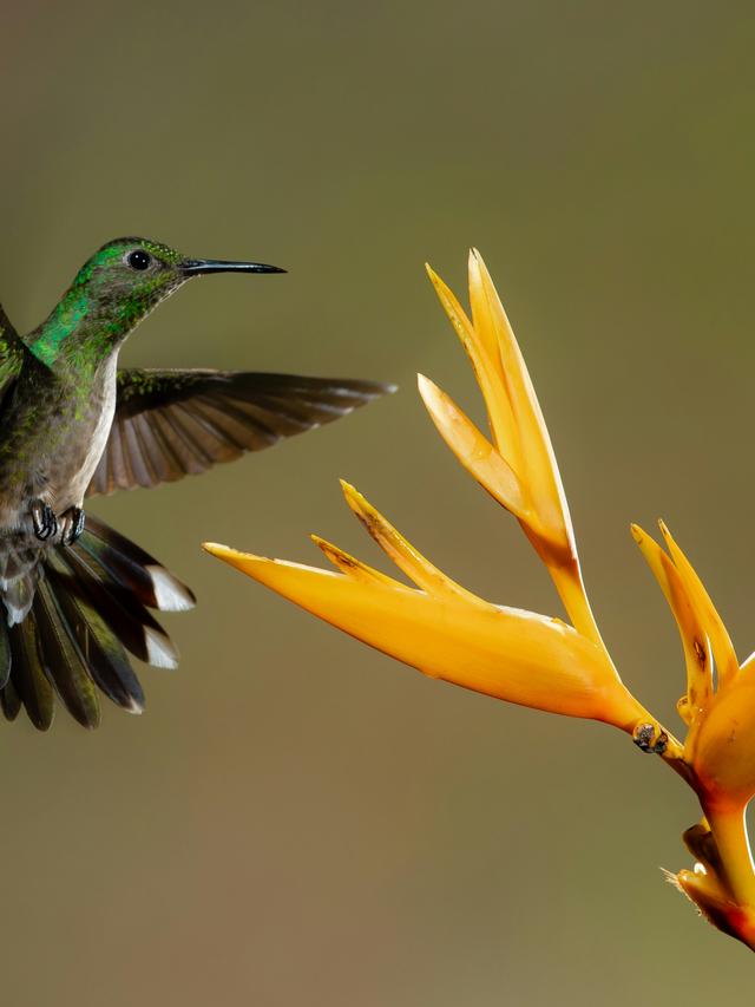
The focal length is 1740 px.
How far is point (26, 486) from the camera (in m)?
0.478
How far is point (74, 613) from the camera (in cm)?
49.6
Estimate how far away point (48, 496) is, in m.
0.479
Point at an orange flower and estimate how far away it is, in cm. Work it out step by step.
Location: (445, 603)
Edges: (431, 270), (505, 699)
Size in pixels = sqrt((505 - 431)^2 + (699 - 270)^2) = 435 px
True size: about 8.8 cm
Distance from the camera = focal length * true size / size in pixels = 1740 * 8.8 / 435 = 35.2 cm
